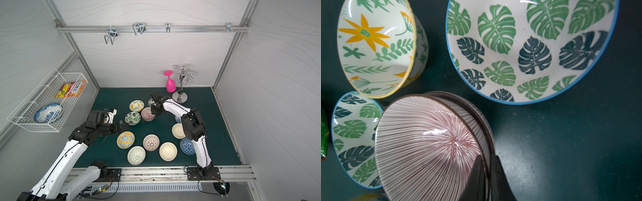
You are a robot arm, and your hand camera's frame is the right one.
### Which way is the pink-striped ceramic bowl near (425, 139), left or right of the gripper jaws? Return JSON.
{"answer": "left"}

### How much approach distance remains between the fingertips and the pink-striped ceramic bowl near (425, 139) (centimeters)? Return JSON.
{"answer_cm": 3.3}

